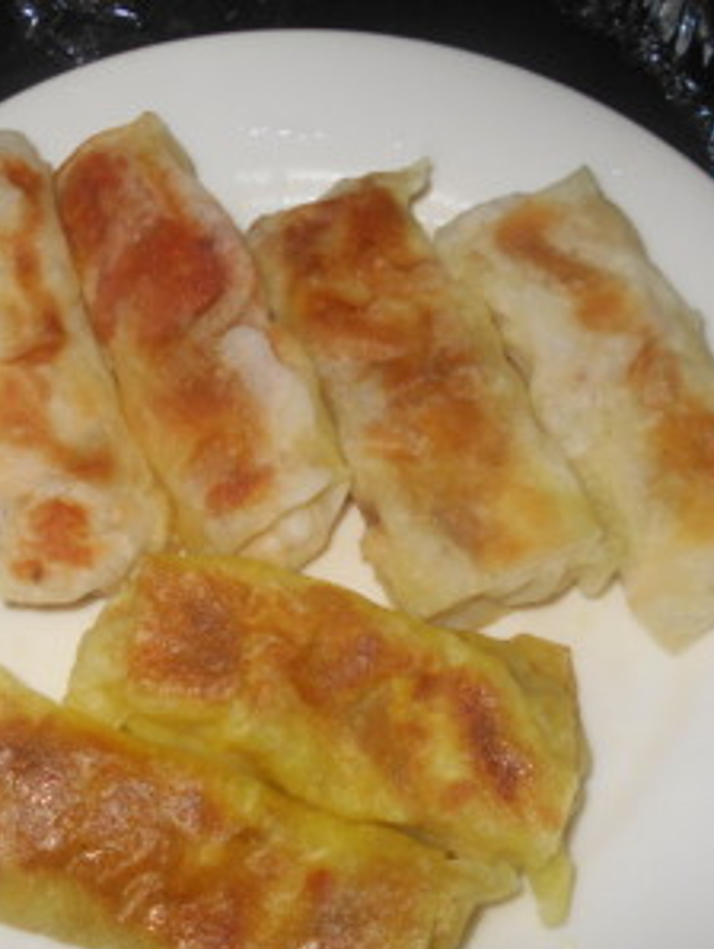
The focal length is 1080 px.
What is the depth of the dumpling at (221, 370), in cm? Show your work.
Edge pixels: (103, 131), (293, 569)
True size ≈ 11.1 cm
Apparent size = √((293 − 103)² + (569 − 131)²) = 477 px
Distance = focal length × true size ÷ apparent size = 1080 × 11.1 ÷ 477 = 25.1 cm
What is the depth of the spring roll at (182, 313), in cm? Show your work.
Edge pixels: (104, 130), (296, 569)
True size ≈ 11.2 cm
Apparent size = √((296 − 104)² + (569 − 130)²) = 479 px
Distance = focal length × true size ÷ apparent size = 1080 × 11.2 ÷ 479 = 25.3 cm
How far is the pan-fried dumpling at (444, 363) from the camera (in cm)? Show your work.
Edge pixels: (330, 191), (517, 609)
True size ≈ 10.7 cm
Apparent size = √((517 − 330)² + (609 − 191)²) = 458 px
Distance = focal length × true size ÷ apparent size = 1080 × 10.7 ÷ 458 = 25.2 cm
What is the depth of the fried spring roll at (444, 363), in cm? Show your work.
Edge pixels: (330, 191), (517, 609)
True size ≈ 10.7 cm
Apparent size = √((517 − 330)² + (609 − 191)²) = 458 px
Distance = focal length × true size ÷ apparent size = 1080 × 10.7 ÷ 458 = 25.2 cm
